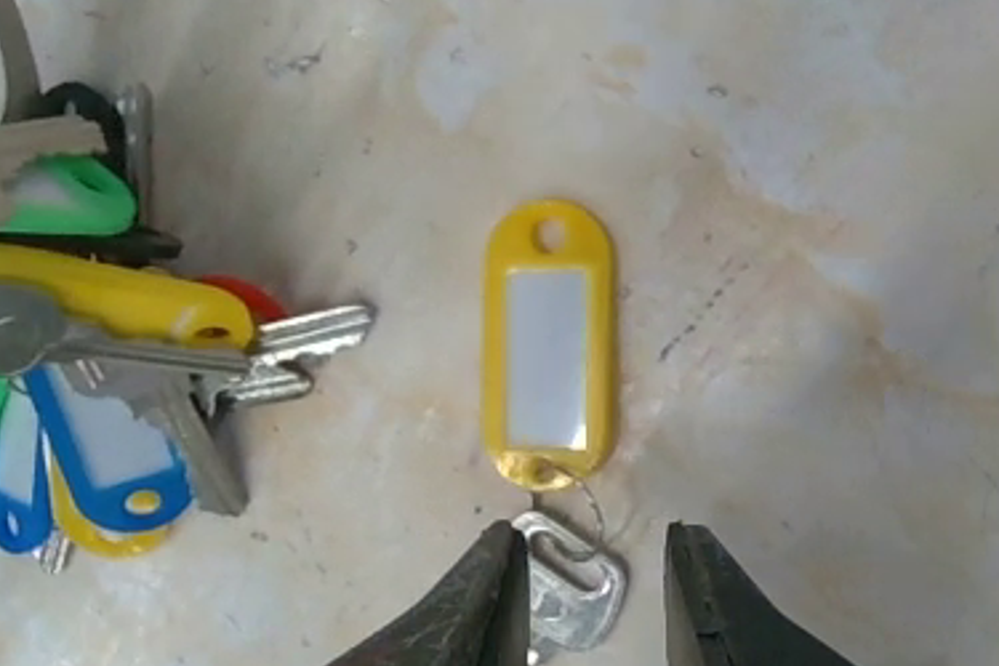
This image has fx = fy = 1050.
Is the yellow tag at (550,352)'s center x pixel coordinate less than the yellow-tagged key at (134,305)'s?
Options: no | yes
no
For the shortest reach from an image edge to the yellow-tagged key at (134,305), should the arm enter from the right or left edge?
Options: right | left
left
